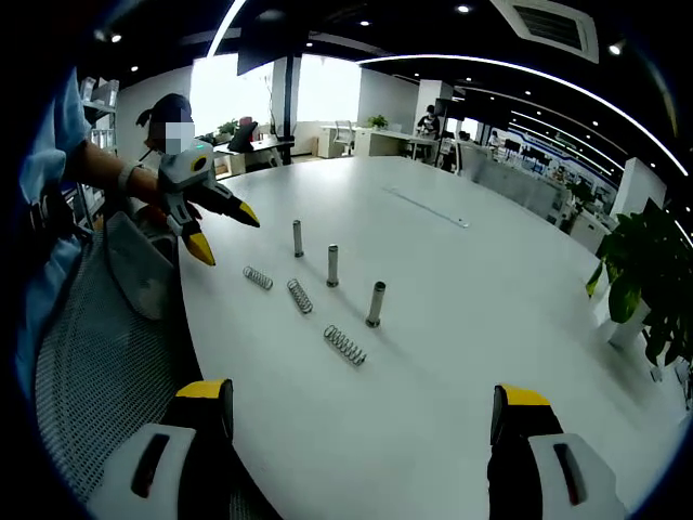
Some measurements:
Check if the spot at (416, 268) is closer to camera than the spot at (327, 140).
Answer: Yes
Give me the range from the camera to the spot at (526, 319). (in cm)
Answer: 28.7cm
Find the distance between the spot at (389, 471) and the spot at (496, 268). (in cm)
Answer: 38.9cm
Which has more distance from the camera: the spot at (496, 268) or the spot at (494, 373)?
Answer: The spot at (496, 268)
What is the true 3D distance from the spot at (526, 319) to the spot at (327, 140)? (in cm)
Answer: 478.9cm
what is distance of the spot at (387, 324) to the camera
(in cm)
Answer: 26.6cm
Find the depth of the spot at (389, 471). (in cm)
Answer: 13.9cm
